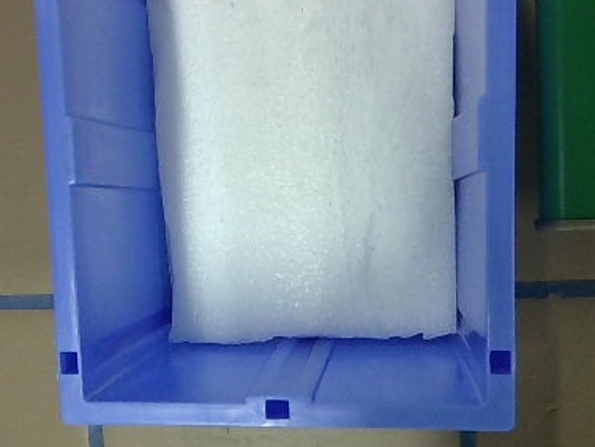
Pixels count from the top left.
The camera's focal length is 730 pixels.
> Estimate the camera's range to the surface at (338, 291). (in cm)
42.0 centimetres
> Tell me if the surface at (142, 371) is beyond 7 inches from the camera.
yes
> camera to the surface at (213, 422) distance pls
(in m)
0.321 metres
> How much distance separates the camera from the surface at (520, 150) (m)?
0.431 metres
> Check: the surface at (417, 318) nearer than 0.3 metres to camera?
no
